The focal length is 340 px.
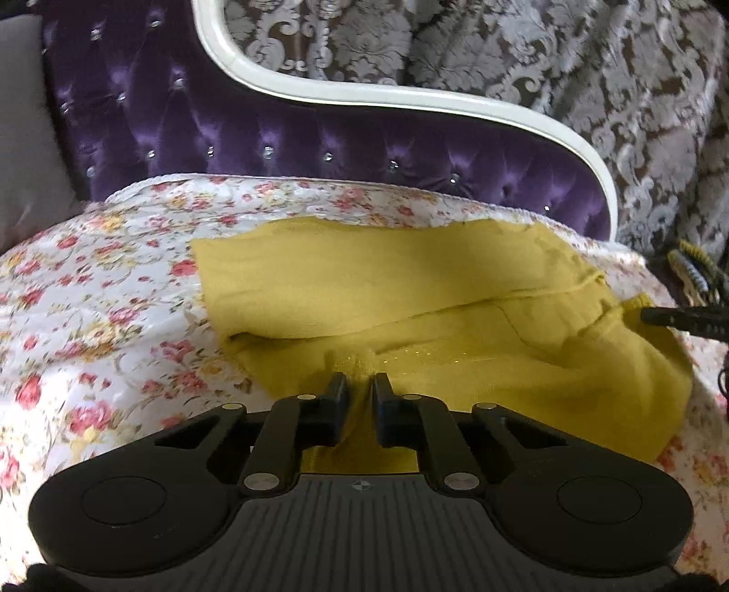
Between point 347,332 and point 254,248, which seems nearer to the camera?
point 347,332

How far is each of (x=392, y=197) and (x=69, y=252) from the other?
379mm

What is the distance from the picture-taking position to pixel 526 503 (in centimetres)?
5.0

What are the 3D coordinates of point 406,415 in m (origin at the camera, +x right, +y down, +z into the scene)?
(0.014, 0.033, 0.098)

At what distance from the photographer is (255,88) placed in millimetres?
407

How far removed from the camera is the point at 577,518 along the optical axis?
0.141 feet

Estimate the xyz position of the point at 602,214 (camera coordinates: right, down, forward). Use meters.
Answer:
(0.444, -0.166, 0.487)

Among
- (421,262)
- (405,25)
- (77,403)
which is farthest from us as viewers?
(405,25)

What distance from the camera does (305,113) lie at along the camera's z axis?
0.421m

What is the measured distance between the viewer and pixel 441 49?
1.298 feet

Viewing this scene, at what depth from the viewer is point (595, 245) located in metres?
0.476

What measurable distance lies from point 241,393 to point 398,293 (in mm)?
129

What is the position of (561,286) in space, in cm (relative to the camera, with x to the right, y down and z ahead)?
(20.6, -1.9, 30.2)

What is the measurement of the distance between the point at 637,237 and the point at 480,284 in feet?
1.928

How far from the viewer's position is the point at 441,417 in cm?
8.7

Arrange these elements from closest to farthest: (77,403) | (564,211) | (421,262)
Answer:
(77,403)
(421,262)
(564,211)

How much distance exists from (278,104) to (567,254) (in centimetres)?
43.7

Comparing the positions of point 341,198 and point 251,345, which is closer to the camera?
point 251,345

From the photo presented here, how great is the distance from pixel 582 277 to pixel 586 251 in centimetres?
19.7

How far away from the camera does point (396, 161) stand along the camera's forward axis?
1.458 feet

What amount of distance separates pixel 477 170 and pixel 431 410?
448 millimetres

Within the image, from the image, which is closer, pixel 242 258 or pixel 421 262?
pixel 242 258

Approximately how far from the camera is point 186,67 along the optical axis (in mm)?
350
